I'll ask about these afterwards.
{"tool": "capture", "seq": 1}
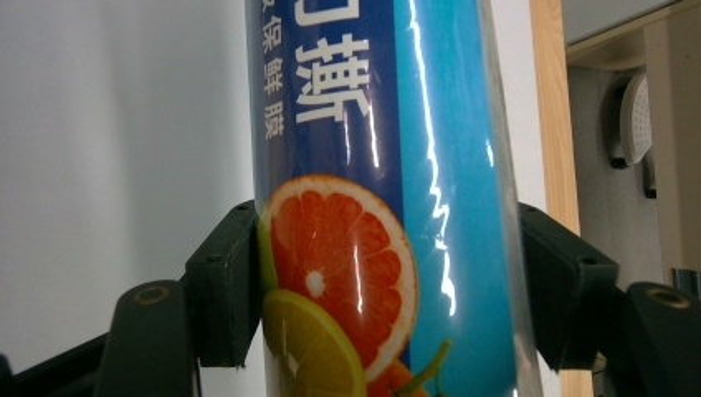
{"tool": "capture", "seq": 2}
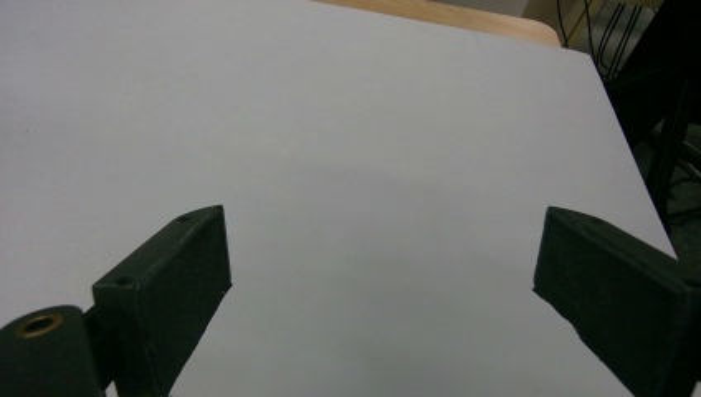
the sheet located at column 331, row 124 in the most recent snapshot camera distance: 22 cm
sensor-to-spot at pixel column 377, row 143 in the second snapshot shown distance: 22 cm
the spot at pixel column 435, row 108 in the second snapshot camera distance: 25 cm
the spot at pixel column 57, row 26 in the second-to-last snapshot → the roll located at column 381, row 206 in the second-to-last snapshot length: 22 cm
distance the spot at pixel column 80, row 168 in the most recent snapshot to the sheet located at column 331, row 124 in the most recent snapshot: 14 cm
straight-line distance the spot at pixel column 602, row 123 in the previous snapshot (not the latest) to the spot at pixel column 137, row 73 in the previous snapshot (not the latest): 169 cm
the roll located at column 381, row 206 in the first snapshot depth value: 7 cm
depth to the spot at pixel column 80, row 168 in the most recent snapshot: 19 cm
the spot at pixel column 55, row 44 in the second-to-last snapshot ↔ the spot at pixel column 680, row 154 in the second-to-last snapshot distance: 134 cm
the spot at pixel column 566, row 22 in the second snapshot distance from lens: 113 cm
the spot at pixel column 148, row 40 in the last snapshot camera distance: 27 cm
